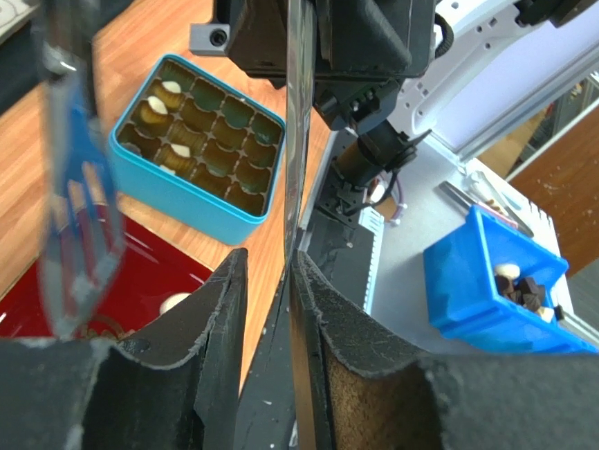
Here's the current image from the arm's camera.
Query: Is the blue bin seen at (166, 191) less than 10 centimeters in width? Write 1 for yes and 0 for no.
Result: 0
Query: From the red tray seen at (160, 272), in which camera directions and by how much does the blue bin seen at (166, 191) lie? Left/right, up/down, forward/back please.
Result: Right by 0.3 centimeters, then up by 8.1 centimeters, then forward by 1.6 centimeters
